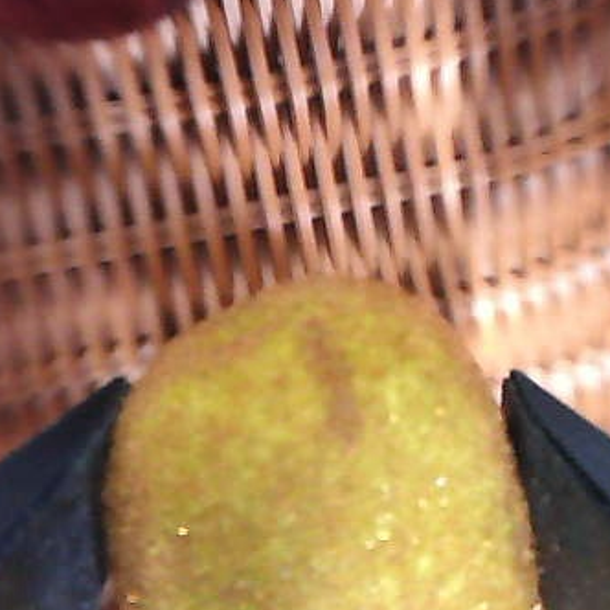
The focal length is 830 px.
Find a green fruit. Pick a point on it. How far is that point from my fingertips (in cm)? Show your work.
Where the fingertips would meet: pixel (327, 399), depth ≈ 12.3 cm
Green fruit: pixel (313, 482), depth ≈ 9.2 cm
Forward = object depth − fingertip depth = 9.2 − 12.3 = -3.1 cm
Right of the fingertips ≈ -0.2 cm
Down from the fingertips ≈ 0.2 cm
Total distance = √(forward² + right² + down²) = √((-3.1)² + (-0.2)² + 0.2²) = 3.1 cm
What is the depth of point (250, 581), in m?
0.091
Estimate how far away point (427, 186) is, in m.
0.152
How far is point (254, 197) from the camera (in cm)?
14.9
